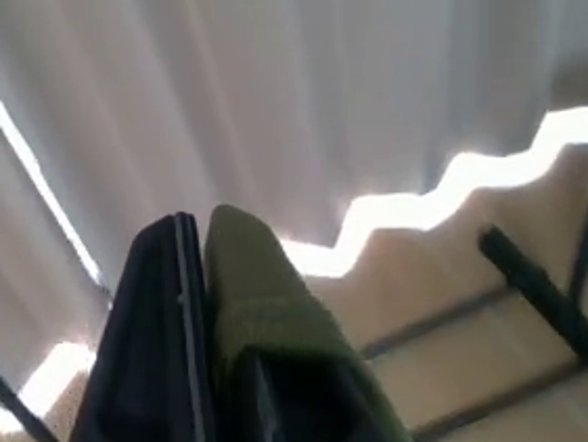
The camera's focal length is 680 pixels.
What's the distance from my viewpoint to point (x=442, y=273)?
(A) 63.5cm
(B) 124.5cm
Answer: (B) 124.5cm
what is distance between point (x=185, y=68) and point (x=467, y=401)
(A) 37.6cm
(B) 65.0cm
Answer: (B) 65.0cm
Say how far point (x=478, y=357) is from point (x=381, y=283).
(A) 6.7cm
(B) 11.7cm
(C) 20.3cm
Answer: (C) 20.3cm
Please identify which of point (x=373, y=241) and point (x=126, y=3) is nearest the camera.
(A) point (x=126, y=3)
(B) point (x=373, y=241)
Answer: (A) point (x=126, y=3)
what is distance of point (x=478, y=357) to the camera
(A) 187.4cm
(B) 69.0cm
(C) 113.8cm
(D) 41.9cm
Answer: (C) 113.8cm
